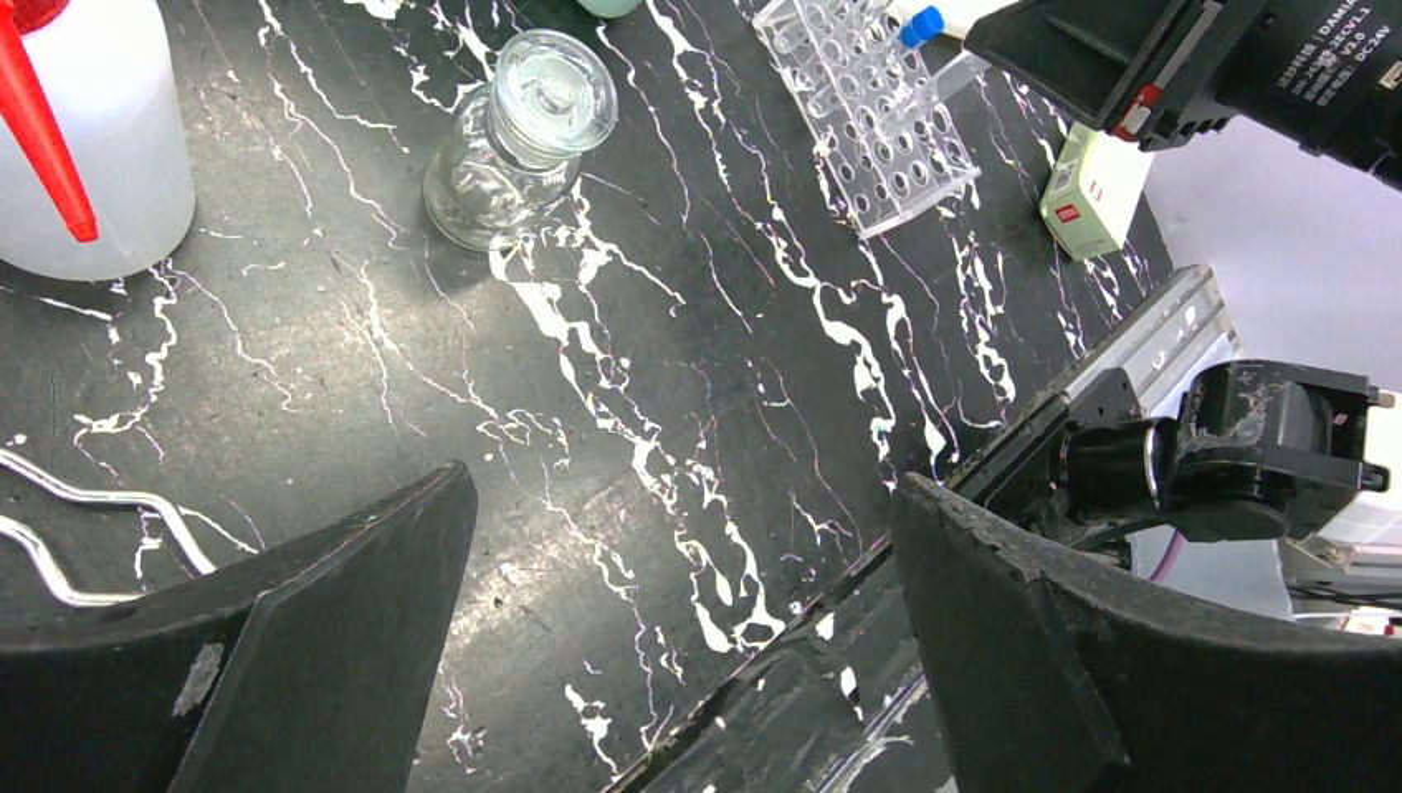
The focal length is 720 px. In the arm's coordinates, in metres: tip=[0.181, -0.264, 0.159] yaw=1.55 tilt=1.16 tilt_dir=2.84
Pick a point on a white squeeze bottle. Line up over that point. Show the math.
White squeeze bottle: pixel (95, 157)
Where the gripper would land: (477, 514)
Error right in the image ≈ -0.112 m
Error up in the image ≈ 0.071 m
Image right, in the arm's axes = (cos(yaw), sin(yaw)) = (cos(1.55), sin(1.55)) = (0.021, 1.000)
Image up, in the arm's axes = (-sin(yaw), cos(yaw)) = (-1.000, 0.021)
Move = error right × image right + error up × image up = -0.112 × (0.021, 1.000) + 0.071 × (-1.000, 0.021) = (-0.073, -0.111) m
Target = tip + move = (0.181, -0.264) + (-0.073, -0.111) = (0.108, -0.375) m
Distance to move = √((-0.073)² + (-0.111)²) = 0.133 m
Lined up already (within 0.02 m)? 0.133 ≥ 0.02, so no
